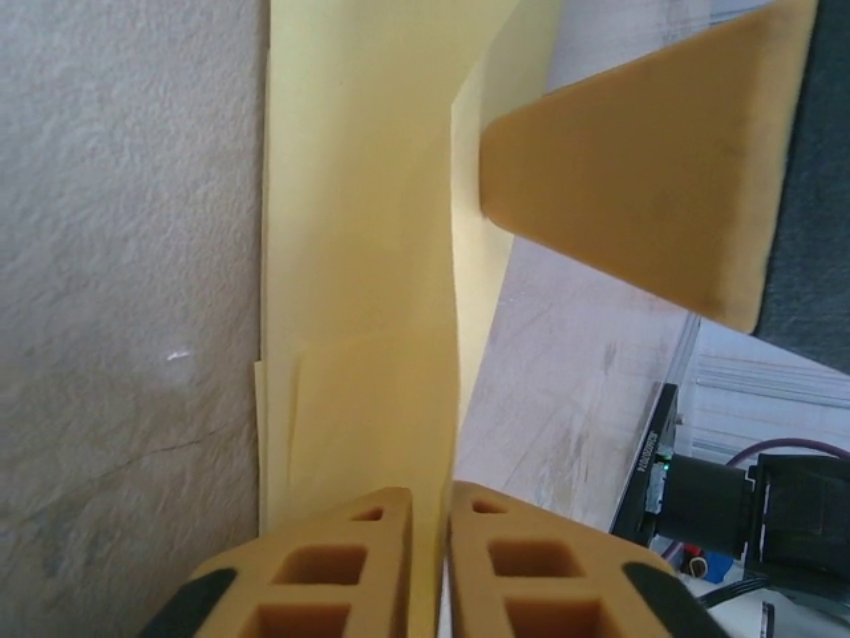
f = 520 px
Question: How far is the yellow paper plane at [359, 239] displaced vertically from the end effector's aim, in the end effector frame in centimetres? Answer in a sentence.
Answer: I'd say 4 centimetres up.

Question: Estimate how far from the lens the yellow paper plane at [359, 239] is. Give it in centimetres. Tell me briefly.
Answer: 10 centimetres from the camera.

